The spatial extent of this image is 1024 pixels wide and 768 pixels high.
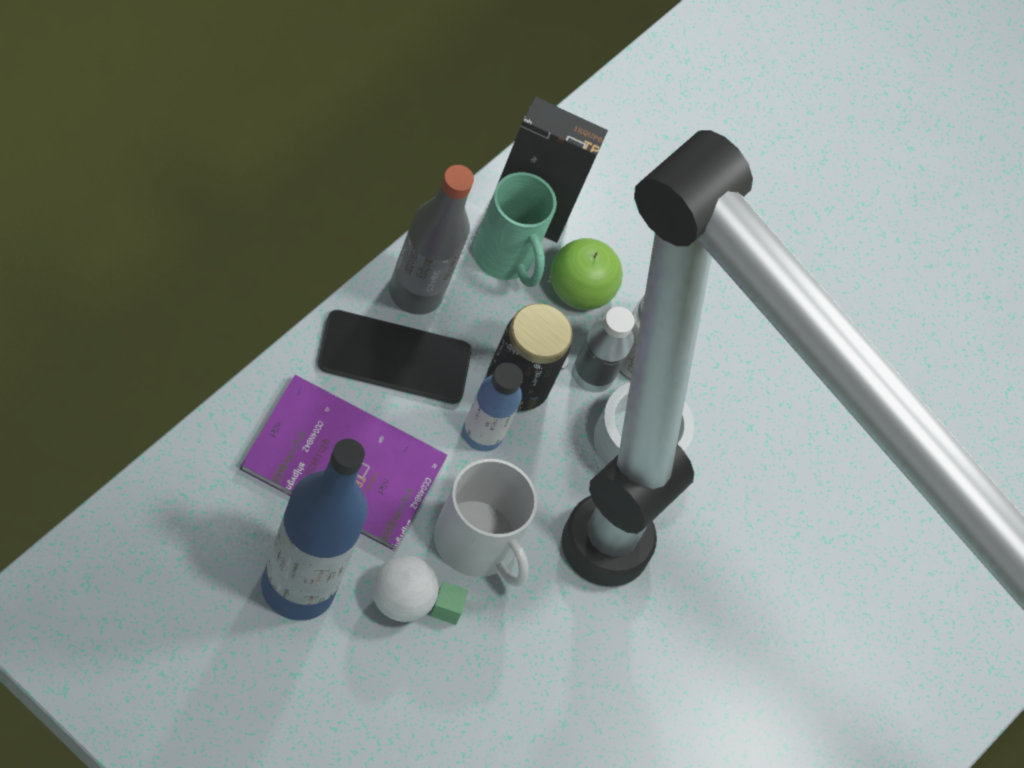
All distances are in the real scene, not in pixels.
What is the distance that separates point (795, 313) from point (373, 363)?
0.690 metres

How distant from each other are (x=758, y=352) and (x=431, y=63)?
132.5cm

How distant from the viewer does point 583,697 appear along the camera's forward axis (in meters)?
3.267

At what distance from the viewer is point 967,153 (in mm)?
3692

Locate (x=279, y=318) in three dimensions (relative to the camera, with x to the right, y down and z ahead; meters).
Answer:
(-0.320, -0.090, 4.443)

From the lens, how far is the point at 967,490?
9.232 feet

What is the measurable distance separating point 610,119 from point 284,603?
730 mm

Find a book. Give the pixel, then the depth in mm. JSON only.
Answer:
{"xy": [311, 443], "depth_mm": 3323}

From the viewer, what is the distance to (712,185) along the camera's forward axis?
2.817 m

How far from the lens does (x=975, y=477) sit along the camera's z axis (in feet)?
9.249

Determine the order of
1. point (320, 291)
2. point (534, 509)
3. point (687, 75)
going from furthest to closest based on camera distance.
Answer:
1. point (320, 291)
2. point (687, 75)
3. point (534, 509)

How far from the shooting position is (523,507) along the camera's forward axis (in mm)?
3290

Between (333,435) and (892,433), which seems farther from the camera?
(333,435)

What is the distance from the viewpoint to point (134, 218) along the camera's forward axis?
4468 millimetres

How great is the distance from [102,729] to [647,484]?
1.912 ft

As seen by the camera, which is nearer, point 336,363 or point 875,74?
point 336,363

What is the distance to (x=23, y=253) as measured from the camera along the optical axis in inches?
173.42

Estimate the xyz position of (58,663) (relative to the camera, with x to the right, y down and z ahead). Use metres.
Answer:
(-0.444, 0.274, 3.162)

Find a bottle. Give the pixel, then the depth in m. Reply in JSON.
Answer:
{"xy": [433, 246], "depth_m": 3.314}
